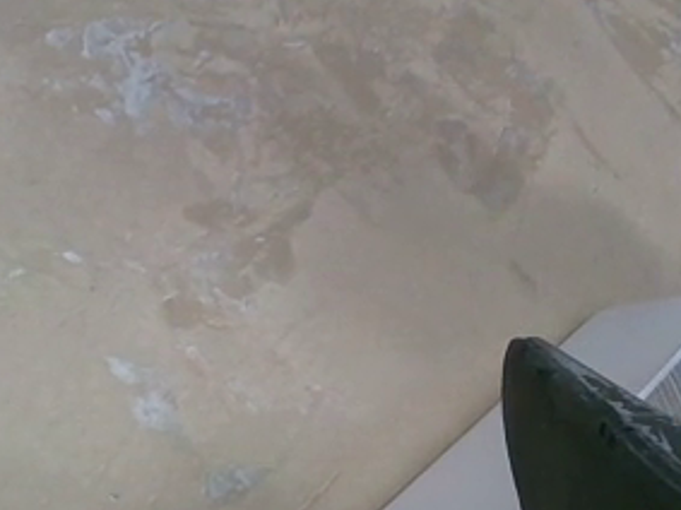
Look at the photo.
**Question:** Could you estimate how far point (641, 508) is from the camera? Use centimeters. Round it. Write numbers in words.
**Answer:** Ten centimetres

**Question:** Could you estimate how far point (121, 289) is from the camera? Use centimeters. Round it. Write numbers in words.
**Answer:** Thirty-two centimetres

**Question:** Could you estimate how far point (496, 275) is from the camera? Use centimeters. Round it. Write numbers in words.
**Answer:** Forty-one centimetres

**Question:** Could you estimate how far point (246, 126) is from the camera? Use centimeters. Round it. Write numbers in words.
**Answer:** Thirty-six centimetres

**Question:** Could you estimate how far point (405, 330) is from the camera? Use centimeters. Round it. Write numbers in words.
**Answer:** Thirty-eight centimetres

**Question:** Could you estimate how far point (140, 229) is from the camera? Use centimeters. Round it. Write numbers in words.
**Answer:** Thirty-three centimetres

